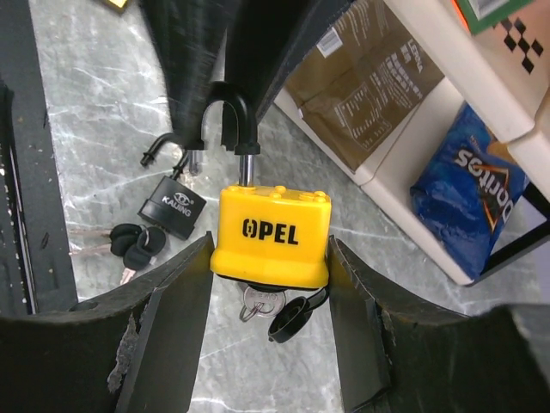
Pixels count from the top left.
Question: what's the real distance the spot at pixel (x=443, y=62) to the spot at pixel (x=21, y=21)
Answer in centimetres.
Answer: Estimated: 40.2 cm.

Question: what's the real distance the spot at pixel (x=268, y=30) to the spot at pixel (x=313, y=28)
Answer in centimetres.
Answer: Estimated: 1.8 cm.

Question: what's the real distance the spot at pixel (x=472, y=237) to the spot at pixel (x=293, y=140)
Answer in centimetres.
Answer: Estimated: 28.5 cm.

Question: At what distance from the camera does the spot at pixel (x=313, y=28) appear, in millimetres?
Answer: It's roughly 118 mm from the lens.

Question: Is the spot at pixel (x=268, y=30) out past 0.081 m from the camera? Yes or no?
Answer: yes

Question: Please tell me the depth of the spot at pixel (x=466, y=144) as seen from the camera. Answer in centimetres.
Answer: Estimated at 47.6 cm.

